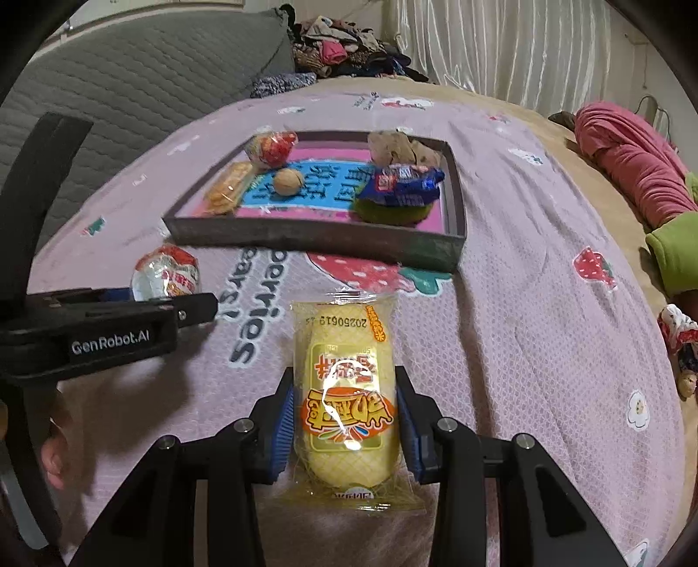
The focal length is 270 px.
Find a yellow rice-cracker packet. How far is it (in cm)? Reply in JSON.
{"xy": [347, 432], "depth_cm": 8.7}
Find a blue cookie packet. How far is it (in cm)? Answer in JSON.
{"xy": [396, 186], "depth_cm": 20.7}
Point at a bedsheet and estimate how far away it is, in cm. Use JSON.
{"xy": [541, 345], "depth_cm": 14.8}
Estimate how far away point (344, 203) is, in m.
0.264
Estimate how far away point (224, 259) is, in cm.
22.8
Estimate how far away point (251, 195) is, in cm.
29.0
